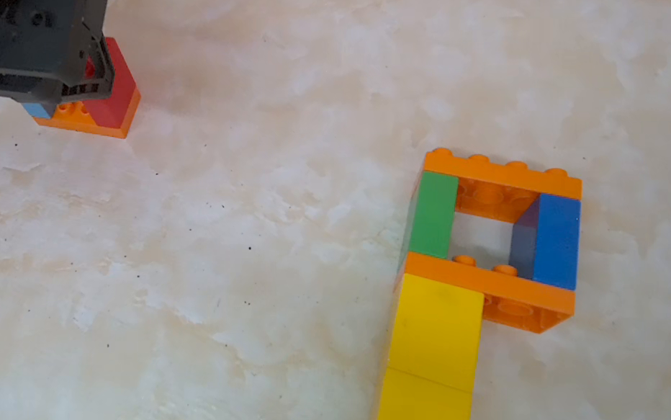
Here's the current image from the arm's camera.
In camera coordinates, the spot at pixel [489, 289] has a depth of 22.1 cm.
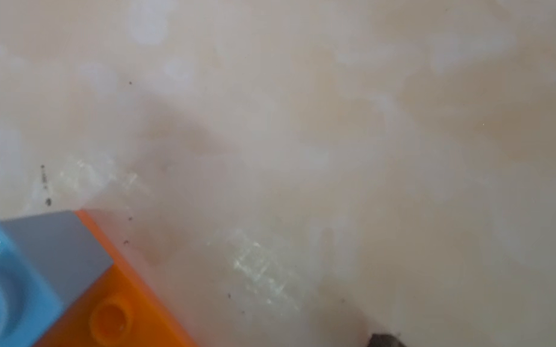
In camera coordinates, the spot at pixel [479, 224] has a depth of 12.4 cm.
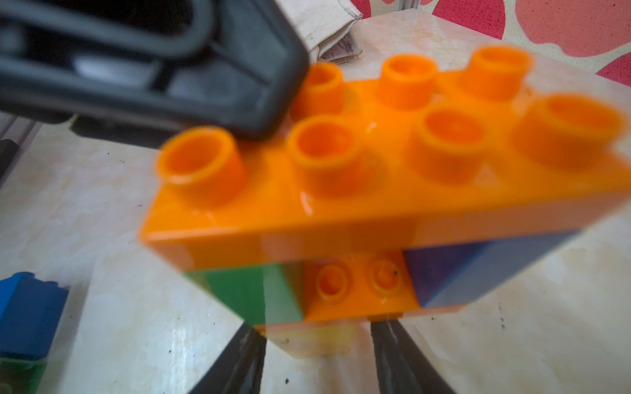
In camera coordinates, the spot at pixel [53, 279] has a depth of 16.7 cm.
